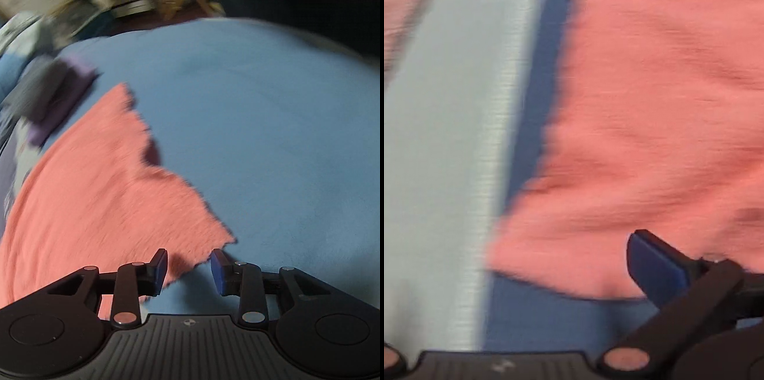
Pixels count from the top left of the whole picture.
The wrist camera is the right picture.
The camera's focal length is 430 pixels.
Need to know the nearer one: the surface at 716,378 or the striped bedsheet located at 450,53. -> the surface at 716,378
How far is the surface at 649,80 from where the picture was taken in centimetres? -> around 26.2 centimetres
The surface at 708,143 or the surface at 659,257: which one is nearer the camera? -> the surface at 659,257
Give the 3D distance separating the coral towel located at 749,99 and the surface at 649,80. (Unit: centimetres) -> around 6.7 centimetres
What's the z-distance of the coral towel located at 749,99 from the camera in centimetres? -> around 25.4 centimetres
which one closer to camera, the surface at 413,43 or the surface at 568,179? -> the surface at 568,179
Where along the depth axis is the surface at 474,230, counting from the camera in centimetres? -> around 24.8 centimetres
